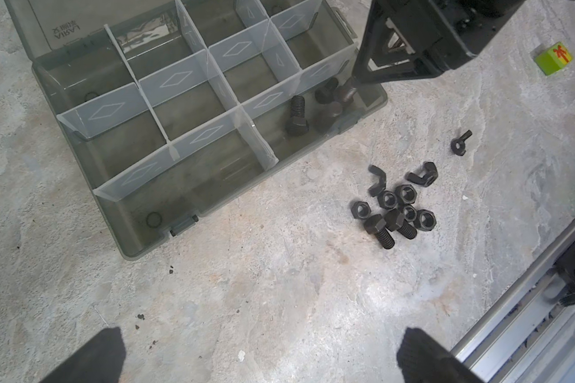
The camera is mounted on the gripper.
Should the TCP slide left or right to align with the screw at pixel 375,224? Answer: Right
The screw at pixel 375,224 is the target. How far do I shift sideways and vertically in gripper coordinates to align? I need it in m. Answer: 0.116 metres to the right, then 0.101 metres down
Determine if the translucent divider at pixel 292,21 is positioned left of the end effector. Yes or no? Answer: No
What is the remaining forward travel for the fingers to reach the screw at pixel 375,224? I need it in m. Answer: 0.190 metres
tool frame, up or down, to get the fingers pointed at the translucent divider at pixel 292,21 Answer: Up
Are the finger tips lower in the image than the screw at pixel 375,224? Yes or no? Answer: Yes
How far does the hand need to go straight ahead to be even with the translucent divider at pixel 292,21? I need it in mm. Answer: 306 millimetres
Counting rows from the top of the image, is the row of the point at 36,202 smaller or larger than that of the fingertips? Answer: Smaller
